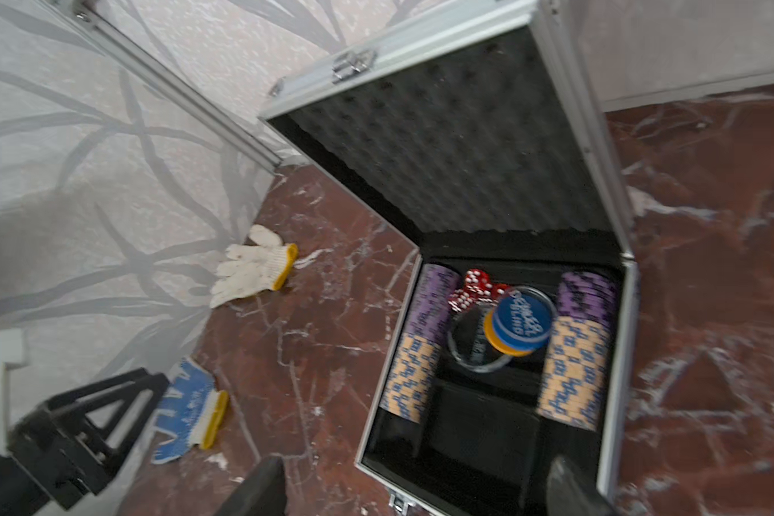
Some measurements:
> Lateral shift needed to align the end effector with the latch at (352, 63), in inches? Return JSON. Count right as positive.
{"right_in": -1.3}
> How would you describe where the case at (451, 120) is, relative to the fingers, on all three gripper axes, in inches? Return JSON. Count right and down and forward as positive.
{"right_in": 0.9, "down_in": -1.9, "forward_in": 7.3}
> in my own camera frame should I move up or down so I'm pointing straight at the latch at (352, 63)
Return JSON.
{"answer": "up"}
